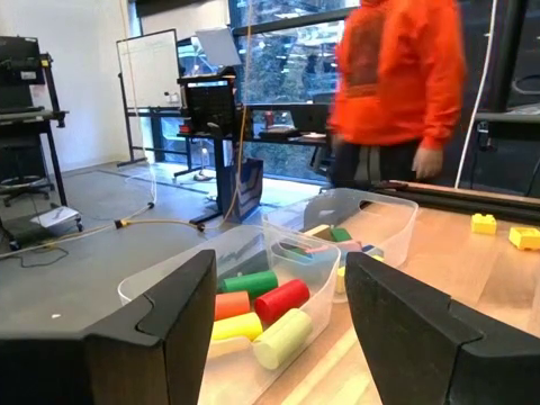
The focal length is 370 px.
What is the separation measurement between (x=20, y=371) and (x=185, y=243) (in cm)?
268.6

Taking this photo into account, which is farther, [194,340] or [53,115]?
[53,115]

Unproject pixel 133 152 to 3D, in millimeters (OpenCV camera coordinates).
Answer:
(-1928, -704, 4985)

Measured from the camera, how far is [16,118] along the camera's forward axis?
226.0 centimetres

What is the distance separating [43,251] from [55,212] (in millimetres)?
480

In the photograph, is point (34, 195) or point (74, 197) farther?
point (74, 197)

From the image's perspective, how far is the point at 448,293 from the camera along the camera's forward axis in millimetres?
453

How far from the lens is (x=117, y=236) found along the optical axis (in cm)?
277.2

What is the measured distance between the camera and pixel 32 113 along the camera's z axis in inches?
94.79

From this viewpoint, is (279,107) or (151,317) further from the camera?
(279,107)

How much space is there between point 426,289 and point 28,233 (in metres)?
3.215

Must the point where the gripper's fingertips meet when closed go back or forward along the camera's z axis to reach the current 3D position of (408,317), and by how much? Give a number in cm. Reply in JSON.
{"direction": "back", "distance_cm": 3.6}

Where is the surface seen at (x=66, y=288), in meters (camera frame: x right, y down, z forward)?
(-1.201, 0.509, 2.043)

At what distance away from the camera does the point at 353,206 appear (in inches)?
27.78

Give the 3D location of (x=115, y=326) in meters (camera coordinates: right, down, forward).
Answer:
(-0.027, 0.021, 0.060)

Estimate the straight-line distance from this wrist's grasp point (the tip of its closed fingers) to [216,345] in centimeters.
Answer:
23.6

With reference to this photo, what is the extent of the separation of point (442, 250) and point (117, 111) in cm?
489.8

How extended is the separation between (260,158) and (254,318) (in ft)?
10.037

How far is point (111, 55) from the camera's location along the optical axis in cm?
447.9

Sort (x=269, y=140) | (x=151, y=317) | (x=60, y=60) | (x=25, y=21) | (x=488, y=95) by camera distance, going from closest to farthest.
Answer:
(x=151, y=317) < (x=488, y=95) < (x=269, y=140) < (x=25, y=21) < (x=60, y=60)

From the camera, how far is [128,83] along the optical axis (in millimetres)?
4342

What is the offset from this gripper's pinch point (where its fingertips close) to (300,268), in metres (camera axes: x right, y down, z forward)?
(0.033, 0.055, 0.308)

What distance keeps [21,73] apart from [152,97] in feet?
5.786

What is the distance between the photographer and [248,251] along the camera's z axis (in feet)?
1.453

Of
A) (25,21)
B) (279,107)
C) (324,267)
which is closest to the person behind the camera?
(324,267)

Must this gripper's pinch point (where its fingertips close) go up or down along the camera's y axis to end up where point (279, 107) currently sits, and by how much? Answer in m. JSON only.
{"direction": "up", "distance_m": 0.723}

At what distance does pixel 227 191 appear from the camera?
3.138 meters
